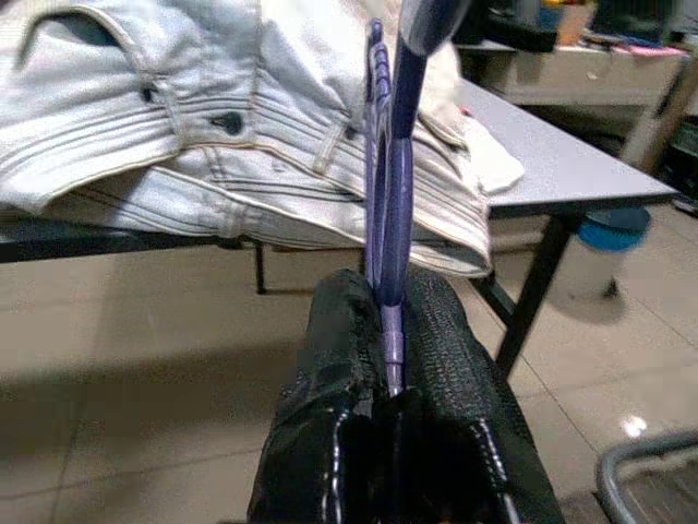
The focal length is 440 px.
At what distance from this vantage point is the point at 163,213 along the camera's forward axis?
11.56 inches

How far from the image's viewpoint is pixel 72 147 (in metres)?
0.260

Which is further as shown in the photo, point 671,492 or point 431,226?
point 671,492

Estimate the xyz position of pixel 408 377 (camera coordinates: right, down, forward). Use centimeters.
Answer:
(0.9, 1.8, 6.8)

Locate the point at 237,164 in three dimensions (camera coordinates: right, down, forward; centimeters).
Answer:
(-8.2, -7.0, 31.9)

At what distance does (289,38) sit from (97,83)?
13.1cm

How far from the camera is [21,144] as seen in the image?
0.253 meters

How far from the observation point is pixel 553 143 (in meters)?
0.551

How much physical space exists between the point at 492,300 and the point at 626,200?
0.283 m

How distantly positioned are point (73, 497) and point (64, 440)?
116 millimetres

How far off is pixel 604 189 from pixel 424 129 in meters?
0.225

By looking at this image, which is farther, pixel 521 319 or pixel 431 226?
pixel 521 319

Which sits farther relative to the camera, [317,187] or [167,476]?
[167,476]

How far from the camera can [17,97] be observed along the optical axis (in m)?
0.262

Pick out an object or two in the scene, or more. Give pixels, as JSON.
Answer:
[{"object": "hanger", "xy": [387, 209]}]

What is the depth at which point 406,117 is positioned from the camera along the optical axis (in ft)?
0.232

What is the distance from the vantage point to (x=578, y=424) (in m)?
1.008

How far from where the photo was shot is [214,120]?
318 millimetres
